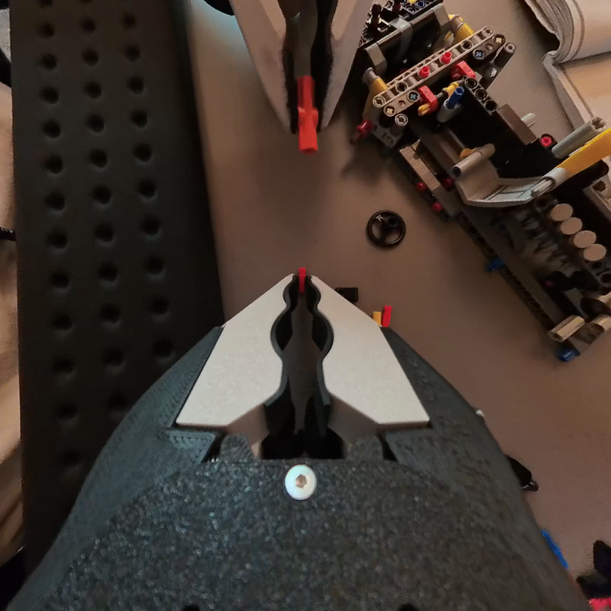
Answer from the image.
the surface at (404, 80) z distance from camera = 144 millimetres.
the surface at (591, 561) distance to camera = 136 millimetres.
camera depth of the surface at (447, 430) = 62 millimetres.
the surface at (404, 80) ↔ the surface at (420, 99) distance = 14 millimetres.
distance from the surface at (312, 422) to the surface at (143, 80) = 218 millimetres.
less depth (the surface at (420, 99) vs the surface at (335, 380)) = The surface at (335, 380).
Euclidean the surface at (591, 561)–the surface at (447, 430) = 174 millimetres.
